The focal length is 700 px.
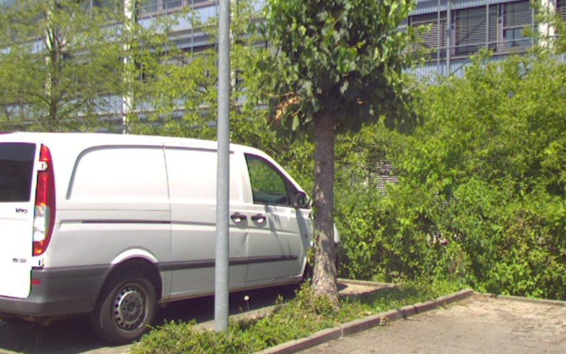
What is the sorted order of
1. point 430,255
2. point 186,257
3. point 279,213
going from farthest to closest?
point 430,255 > point 279,213 > point 186,257

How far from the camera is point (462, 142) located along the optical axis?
10.6m

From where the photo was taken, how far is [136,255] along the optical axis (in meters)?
6.26

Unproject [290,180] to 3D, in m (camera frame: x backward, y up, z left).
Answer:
(-8.44, -0.04, -0.09)

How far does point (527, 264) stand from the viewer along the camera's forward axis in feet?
28.2

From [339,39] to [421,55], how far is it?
919 millimetres

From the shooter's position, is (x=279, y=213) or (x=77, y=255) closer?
(x=77, y=255)

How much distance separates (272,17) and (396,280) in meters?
4.43

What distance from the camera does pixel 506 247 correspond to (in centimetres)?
896

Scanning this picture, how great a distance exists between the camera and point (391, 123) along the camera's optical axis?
738 centimetres

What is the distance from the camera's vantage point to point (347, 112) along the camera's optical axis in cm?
685

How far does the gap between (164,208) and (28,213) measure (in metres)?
1.32

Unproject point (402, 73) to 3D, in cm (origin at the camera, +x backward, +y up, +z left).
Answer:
(-644, 93, -110)

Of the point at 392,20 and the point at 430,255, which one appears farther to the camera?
the point at 430,255

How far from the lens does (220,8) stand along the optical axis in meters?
5.69

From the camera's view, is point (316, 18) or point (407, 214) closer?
point (316, 18)

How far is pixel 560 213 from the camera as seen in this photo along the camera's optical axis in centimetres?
829

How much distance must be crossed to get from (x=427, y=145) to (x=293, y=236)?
355 cm

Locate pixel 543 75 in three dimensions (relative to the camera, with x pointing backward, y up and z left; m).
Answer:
(-9.39, 1.32, -3.50)

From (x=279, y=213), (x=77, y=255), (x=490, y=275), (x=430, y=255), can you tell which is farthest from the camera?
(x=430, y=255)

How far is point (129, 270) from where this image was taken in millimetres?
6392

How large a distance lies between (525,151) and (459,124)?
1.38 m

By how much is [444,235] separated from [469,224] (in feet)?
1.72
